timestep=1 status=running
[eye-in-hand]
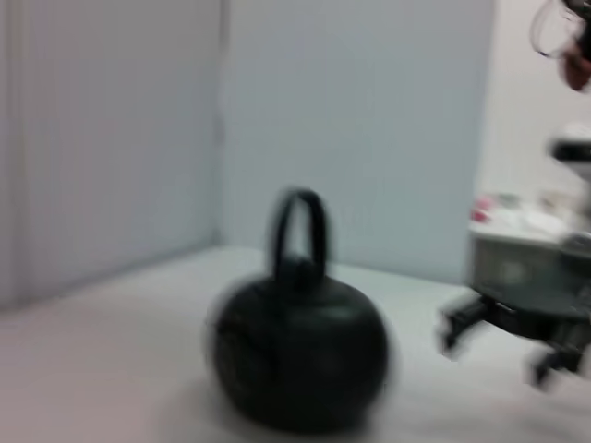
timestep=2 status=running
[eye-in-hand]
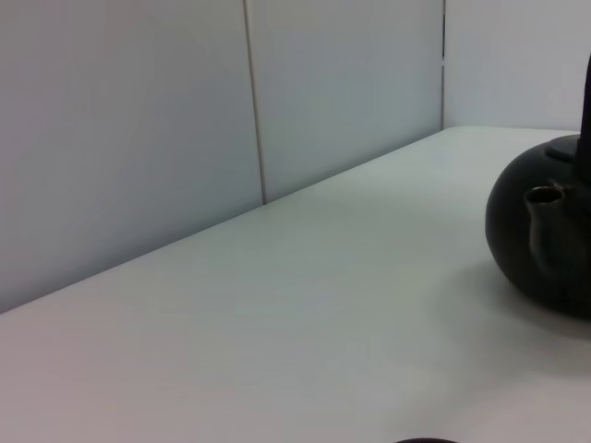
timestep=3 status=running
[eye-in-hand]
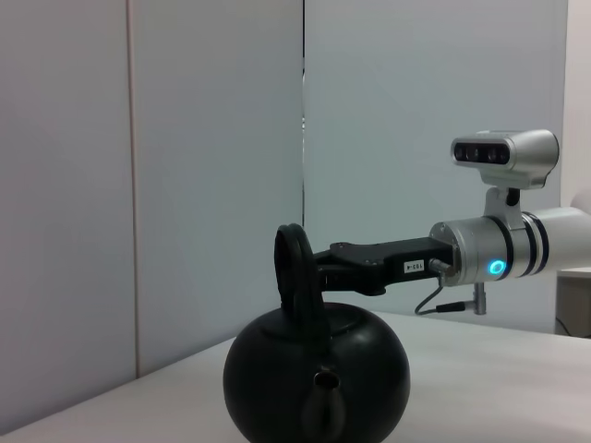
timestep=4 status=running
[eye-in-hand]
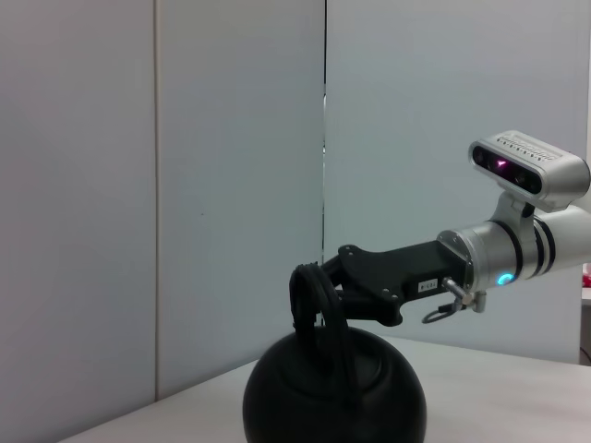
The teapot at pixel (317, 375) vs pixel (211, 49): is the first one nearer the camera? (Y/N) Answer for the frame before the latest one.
Y
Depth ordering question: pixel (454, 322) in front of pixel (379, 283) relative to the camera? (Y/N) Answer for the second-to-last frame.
N
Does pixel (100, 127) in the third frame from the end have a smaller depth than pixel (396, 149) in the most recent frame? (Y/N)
Y
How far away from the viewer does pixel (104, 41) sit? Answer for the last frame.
Roughly 22.2 inches
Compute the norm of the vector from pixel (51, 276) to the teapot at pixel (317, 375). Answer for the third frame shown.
Roughly 11.8 inches
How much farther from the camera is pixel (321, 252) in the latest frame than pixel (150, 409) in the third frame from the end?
27.6 inches
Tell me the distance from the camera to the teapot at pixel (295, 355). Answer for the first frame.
Roughly 14.1 inches
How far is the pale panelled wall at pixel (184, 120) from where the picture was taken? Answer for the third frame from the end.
Roughly 18.8 inches
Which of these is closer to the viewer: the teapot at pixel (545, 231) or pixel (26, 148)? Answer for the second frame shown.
The teapot at pixel (545, 231)
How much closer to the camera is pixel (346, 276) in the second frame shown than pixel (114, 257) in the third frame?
8.4 inches
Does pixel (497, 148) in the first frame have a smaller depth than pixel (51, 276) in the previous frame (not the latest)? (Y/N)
N
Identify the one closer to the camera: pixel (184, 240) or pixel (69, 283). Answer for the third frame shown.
Pixel (69, 283)
